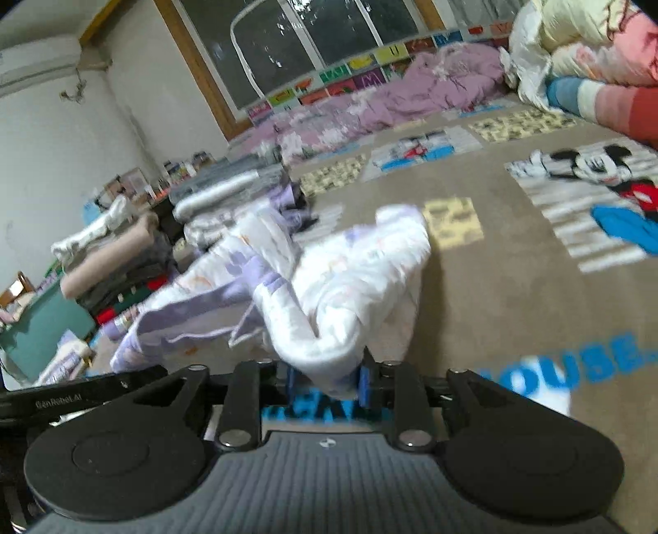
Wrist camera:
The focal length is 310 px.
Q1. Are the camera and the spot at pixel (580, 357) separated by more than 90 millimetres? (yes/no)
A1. Yes.

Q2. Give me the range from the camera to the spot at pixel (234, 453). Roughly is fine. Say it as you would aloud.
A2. Fifty-two millimetres.

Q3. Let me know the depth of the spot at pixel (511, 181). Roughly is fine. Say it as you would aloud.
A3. Three hundred eighty-five millimetres.

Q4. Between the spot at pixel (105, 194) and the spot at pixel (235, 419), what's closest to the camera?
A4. The spot at pixel (235, 419).

